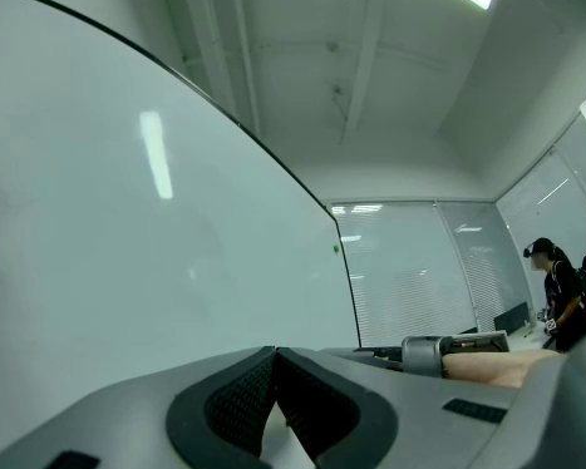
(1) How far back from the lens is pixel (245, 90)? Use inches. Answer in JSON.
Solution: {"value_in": 65.0}
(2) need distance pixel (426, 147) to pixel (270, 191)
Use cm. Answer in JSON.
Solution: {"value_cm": 273.1}
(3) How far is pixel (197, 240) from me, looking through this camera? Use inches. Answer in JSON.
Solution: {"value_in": 7.9}
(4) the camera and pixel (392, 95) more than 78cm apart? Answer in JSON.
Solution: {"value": true}
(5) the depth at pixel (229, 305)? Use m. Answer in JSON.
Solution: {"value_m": 0.206}
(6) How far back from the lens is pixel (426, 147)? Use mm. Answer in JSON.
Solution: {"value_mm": 2164}
